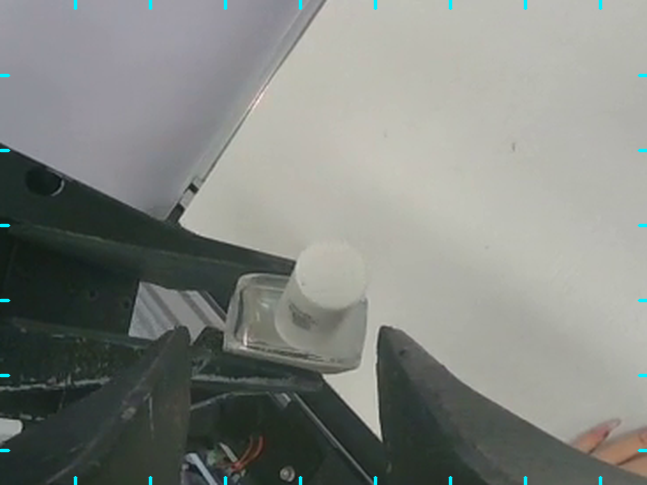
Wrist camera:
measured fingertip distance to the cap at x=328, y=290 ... 1.7 cm
